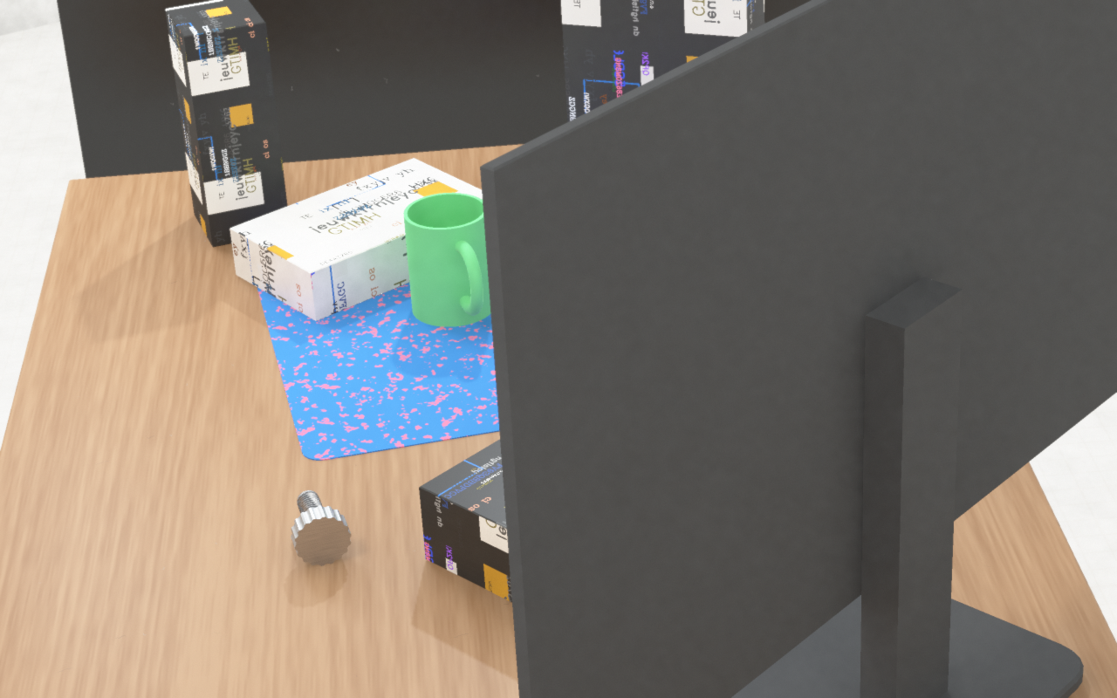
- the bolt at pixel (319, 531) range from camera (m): 1.55
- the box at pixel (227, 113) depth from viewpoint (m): 1.94
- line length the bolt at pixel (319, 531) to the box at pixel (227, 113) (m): 0.52
